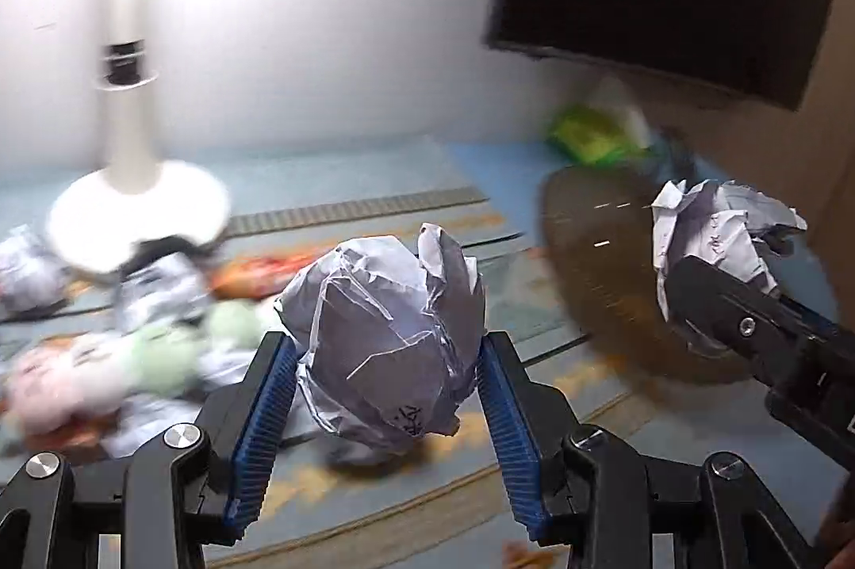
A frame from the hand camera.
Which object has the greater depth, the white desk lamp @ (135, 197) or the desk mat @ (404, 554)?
The white desk lamp.
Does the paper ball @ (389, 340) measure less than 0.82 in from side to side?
No.
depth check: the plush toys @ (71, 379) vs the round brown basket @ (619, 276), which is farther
The round brown basket.
